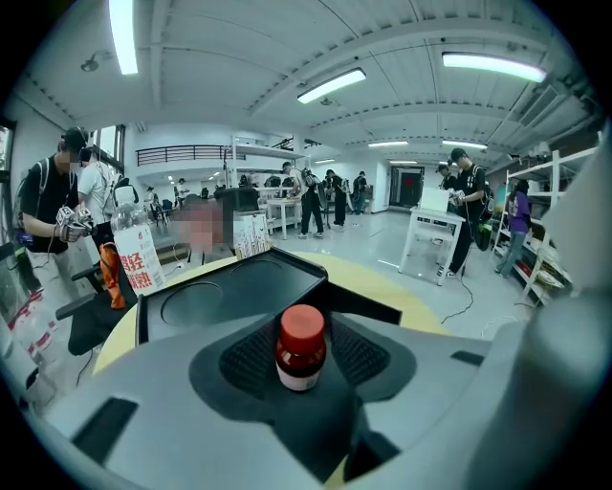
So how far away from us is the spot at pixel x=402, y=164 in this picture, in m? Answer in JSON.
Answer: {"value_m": 4.761}
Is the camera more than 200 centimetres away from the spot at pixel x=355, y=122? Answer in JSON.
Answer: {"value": true}
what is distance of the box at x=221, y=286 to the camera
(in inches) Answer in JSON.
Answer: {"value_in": 7.4}
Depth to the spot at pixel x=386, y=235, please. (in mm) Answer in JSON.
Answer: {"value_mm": 3062}
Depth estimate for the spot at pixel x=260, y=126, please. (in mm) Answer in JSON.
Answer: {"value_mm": 2876}
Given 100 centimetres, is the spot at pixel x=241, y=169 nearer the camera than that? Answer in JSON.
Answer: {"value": false}
